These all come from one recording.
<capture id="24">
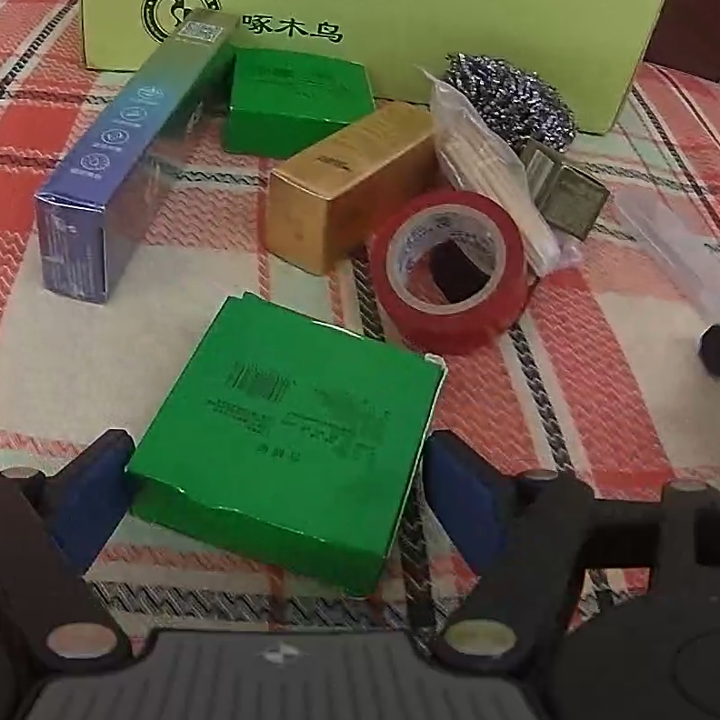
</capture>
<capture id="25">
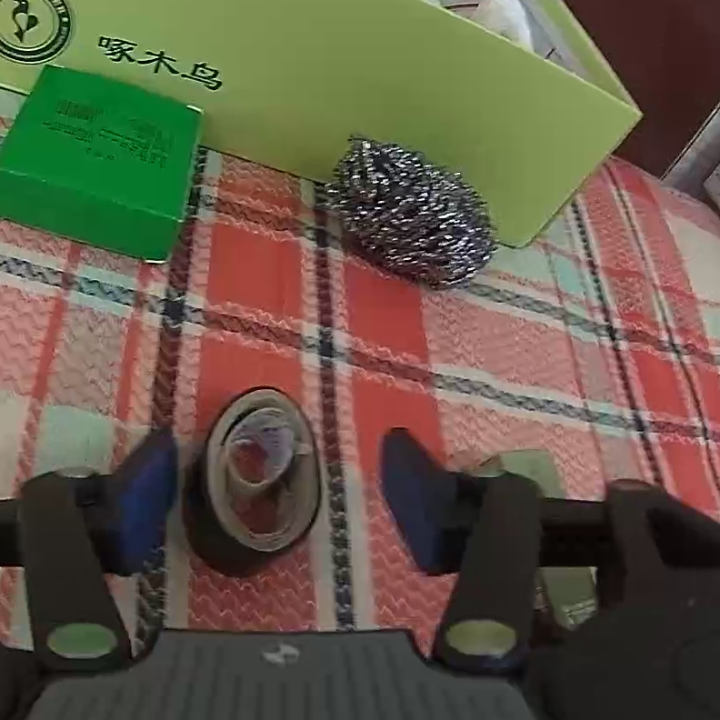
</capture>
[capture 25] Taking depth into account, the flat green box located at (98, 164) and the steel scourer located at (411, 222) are 10.5 cm apart.
